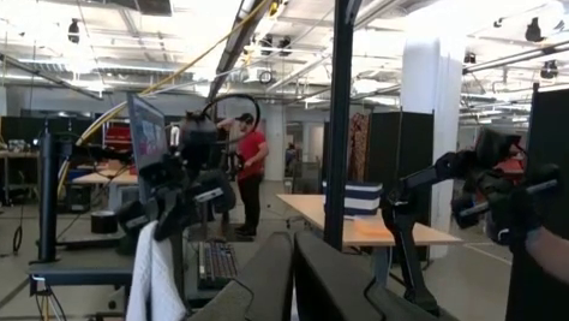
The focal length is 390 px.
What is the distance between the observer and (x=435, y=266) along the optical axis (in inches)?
161.47

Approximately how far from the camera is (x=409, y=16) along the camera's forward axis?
4126mm

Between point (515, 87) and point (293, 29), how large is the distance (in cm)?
291.5

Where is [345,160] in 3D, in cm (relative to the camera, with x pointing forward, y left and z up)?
(87.0, -13.2, -0.1)

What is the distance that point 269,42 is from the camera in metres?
5.380

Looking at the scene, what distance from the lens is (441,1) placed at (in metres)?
3.892

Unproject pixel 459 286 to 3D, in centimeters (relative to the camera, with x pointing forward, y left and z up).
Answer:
(358.5, -158.4, -115.0)

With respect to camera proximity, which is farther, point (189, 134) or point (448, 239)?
point (448, 239)

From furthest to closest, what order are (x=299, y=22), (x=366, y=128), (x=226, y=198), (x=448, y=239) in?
(x=299, y=22)
(x=366, y=128)
(x=448, y=239)
(x=226, y=198)

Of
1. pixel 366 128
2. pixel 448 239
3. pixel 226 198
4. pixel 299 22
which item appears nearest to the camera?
pixel 226 198

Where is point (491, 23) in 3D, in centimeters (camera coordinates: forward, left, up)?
(429.0, -216.8, 143.4)

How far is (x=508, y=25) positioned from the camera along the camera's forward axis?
4.430m

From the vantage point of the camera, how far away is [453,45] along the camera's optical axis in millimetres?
3956

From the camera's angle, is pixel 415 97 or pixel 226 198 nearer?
pixel 226 198

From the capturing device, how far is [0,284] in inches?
119.67

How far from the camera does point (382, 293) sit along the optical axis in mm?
69

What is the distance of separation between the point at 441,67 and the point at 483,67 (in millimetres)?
1453

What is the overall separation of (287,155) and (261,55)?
1.418 m

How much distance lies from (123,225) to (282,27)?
4866mm

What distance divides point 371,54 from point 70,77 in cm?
396.4

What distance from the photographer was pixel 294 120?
542.1 cm

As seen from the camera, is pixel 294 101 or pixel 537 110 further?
pixel 294 101

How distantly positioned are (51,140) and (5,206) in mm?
5323
